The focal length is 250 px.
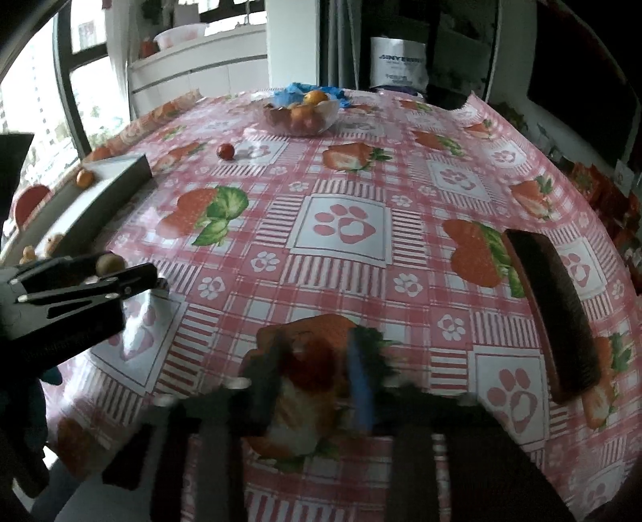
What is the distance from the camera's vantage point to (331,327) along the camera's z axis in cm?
13.6

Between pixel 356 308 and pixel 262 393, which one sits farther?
pixel 356 308

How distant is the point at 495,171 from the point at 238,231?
1.186 feet

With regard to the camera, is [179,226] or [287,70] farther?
[287,70]

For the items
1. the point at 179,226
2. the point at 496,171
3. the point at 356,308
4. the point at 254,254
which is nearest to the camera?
the point at 356,308

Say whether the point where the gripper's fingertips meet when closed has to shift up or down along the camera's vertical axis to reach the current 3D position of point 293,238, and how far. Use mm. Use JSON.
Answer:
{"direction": "up", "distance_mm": 63}

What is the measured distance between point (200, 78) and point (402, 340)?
1765 millimetres

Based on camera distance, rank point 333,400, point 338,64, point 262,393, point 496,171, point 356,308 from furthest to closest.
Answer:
1. point 338,64
2. point 496,171
3. point 356,308
4. point 333,400
5. point 262,393

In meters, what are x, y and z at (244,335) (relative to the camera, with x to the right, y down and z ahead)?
(-0.040, 0.035, 0.134)

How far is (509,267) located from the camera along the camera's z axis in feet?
0.537

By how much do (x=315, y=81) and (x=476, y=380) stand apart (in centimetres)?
141.2

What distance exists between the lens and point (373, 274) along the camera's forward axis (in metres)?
0.159

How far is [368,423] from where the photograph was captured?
2.59 inches

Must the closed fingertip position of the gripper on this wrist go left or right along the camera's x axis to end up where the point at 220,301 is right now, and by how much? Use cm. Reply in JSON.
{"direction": "left", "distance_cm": 6.1}

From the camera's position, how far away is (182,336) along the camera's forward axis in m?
0.133

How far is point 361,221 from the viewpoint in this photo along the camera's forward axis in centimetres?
19.1

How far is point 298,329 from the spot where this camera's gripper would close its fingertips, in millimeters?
14

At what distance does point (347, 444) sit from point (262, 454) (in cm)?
4.1

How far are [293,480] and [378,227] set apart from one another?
178 millimetres

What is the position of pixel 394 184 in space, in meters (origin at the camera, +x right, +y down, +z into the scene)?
(0.079, -0.090, 0.227)

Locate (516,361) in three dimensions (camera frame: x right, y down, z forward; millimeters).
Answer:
(134, 58, 115)

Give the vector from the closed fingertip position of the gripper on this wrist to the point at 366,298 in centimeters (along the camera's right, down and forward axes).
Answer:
(3.1, -2.2, 1.9)

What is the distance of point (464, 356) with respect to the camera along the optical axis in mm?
122

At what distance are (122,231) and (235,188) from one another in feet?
0.426

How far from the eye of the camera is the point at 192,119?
0.427 metres

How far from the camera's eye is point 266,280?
158 millimetres

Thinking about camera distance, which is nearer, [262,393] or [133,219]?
[262,393]
